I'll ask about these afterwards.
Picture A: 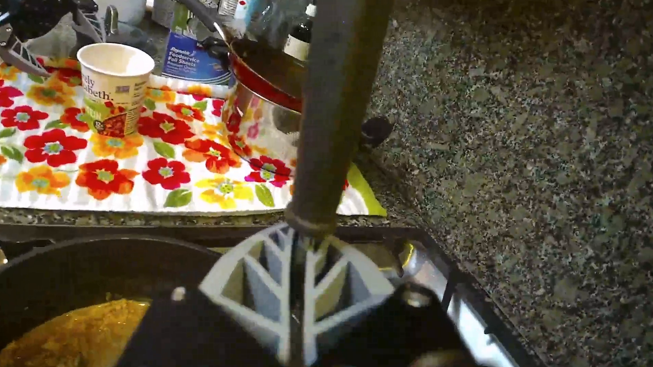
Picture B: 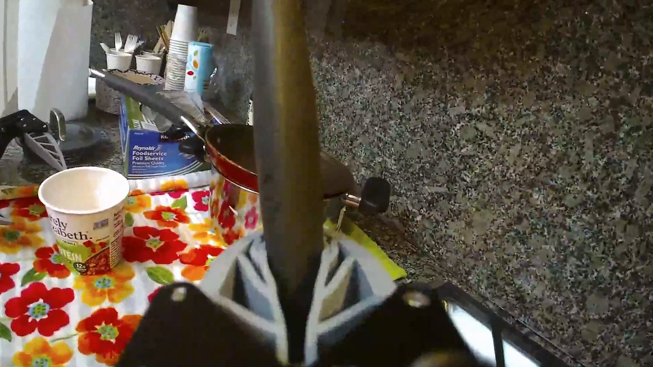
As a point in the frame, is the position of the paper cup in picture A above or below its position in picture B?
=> above
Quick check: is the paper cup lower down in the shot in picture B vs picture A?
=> yes
